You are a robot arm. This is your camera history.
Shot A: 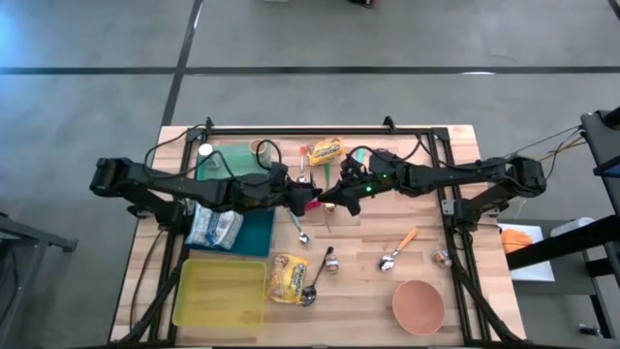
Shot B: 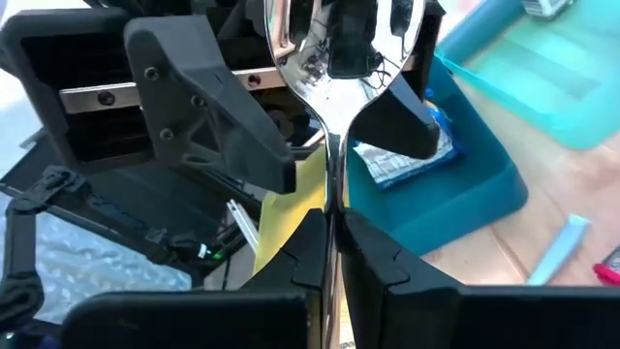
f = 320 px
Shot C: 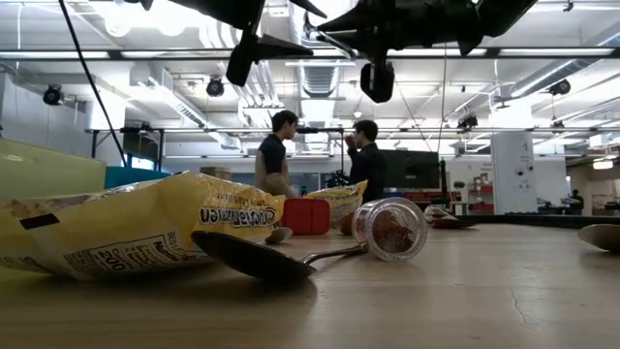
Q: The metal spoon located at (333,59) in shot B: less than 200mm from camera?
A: Yes.
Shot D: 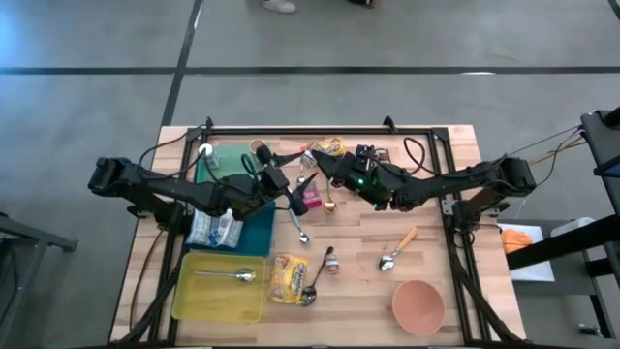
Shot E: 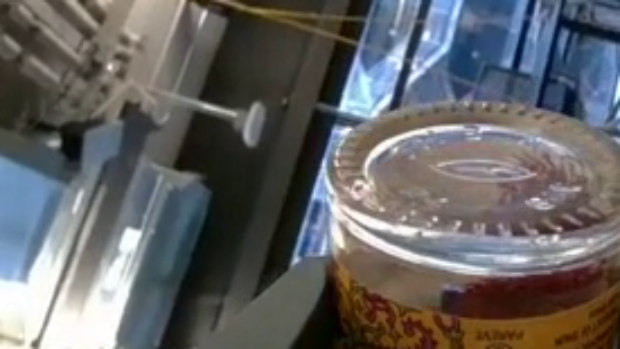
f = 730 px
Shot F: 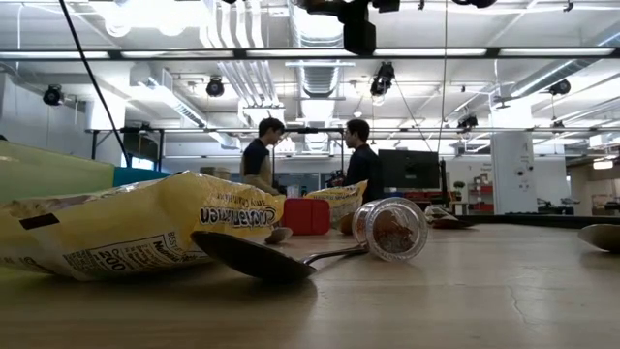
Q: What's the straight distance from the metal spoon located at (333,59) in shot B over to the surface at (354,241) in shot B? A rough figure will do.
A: Estimated: 58mm.
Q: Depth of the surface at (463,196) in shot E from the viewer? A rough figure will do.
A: Close to 91mm.
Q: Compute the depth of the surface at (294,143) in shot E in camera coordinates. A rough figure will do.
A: It's 3958mm away.
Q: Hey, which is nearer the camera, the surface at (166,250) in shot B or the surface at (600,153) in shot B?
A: The surface at (600,153) in shot B is closest.
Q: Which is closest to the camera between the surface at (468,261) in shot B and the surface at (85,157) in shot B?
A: The closer one is the surface at (85,157) in shot B.
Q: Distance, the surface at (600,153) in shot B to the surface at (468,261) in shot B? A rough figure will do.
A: Just about 154mm.
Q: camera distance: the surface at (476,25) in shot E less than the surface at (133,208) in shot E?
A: No.
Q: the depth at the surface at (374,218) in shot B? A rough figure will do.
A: 420mm, roughly.
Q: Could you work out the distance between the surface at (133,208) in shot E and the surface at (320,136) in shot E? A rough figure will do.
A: Roughly 1102mm in a straight line.
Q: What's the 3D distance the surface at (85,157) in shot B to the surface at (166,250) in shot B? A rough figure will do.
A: Looks like 675mm.
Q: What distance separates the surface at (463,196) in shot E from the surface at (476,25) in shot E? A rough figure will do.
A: Around 4249mm.
